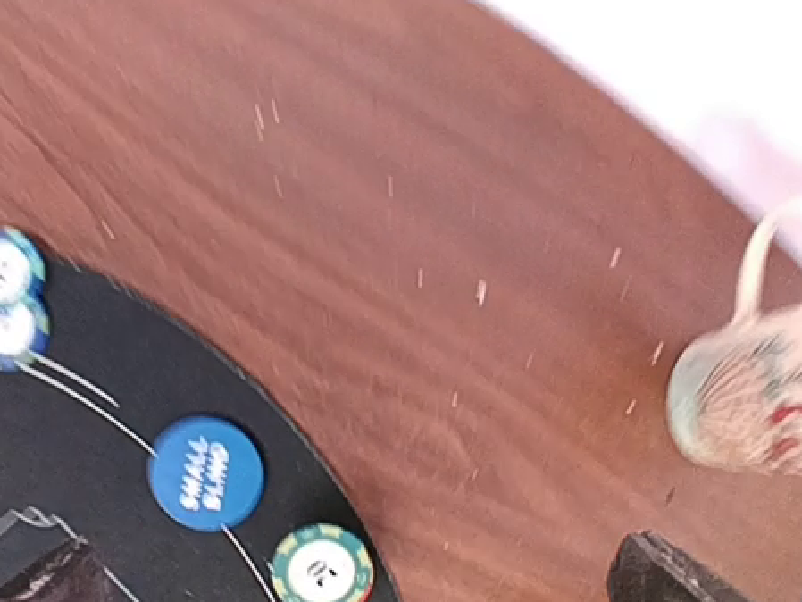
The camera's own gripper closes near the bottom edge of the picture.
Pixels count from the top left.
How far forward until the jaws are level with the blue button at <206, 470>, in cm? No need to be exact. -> About 13 centimetres
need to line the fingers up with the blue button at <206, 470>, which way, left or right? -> Left
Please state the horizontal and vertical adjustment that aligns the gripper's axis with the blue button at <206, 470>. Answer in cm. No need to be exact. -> 6 centimetres to the left, then 9 centimetres down
